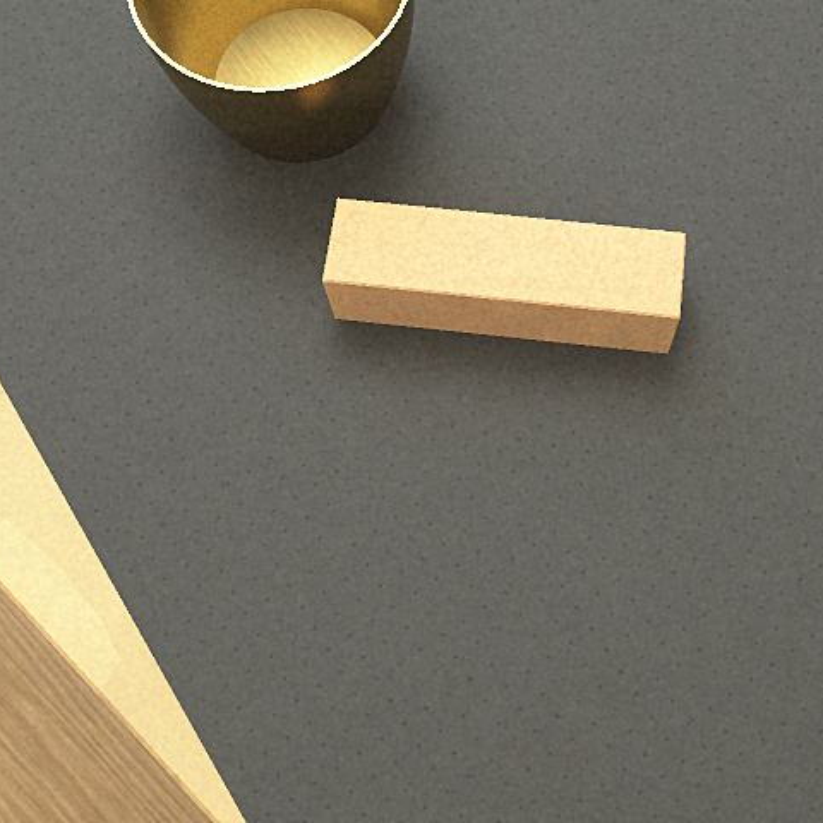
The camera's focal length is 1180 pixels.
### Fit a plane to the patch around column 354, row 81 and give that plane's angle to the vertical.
approx. 4 deg

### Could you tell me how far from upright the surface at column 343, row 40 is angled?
approx. 90 deg

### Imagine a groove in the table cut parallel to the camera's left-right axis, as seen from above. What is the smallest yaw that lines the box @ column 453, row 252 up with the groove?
approx. 8 deg

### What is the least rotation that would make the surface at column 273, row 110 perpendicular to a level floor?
approx. 5 deg

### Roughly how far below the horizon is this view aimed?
approx. 71 deg

